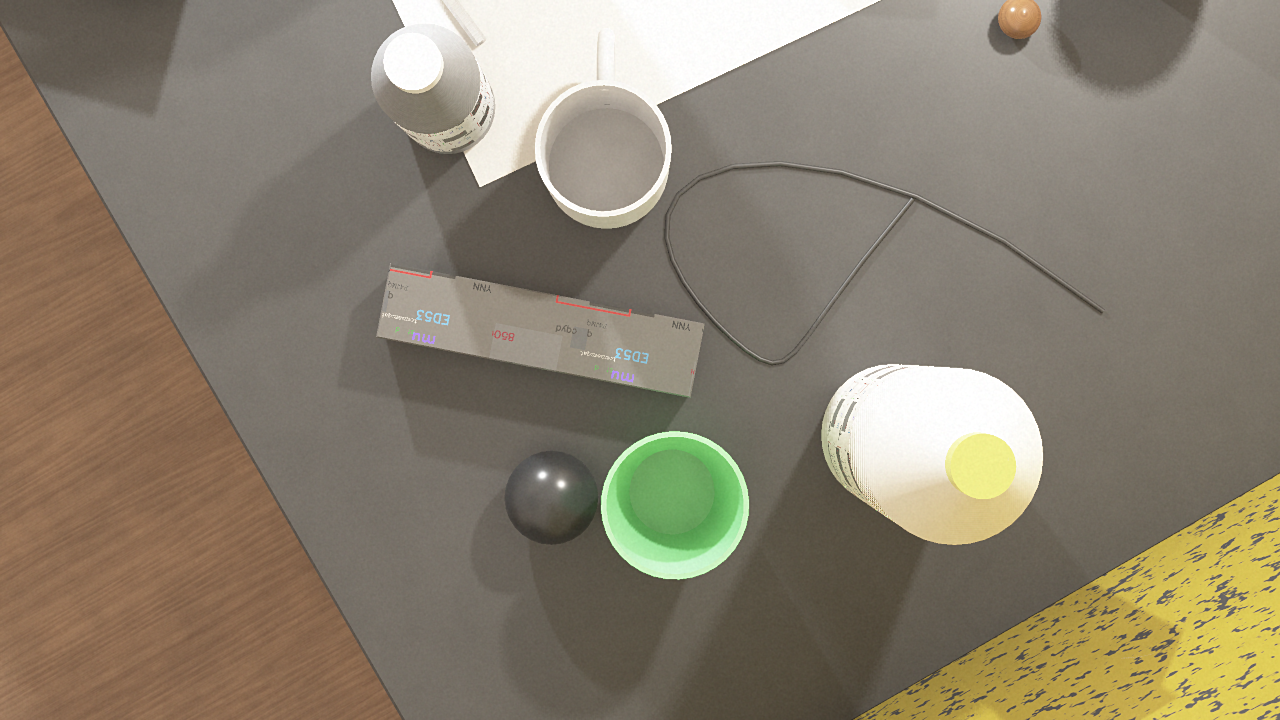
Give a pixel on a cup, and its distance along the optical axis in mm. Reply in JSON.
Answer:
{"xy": [675, 505], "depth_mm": 1166}

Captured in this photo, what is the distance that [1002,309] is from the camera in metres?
1.170

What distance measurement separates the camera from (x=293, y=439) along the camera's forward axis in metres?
1.170

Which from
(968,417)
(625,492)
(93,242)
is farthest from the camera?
(93,242)

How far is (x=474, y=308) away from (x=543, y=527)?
0.137 meters

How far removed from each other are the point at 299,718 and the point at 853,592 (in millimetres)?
823

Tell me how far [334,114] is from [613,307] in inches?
8.49

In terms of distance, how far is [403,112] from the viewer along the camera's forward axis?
1028 millimetres

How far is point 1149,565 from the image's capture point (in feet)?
3.717

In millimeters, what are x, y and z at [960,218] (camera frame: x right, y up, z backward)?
(198, 88, -1166)

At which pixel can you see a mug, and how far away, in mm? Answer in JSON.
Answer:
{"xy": [604, 148], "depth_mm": 1164}

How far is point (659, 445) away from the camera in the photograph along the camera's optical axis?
3.667ft

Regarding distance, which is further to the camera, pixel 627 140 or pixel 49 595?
pixel 49 595

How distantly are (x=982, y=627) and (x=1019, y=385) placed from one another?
5.99 inches

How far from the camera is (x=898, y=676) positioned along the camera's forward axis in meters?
1.171

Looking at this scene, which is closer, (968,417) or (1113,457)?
(968,417)

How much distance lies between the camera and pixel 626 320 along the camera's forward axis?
1127mm

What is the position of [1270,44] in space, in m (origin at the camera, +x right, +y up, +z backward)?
(0.391, 0.196, -1.169)

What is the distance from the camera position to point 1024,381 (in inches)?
46.07
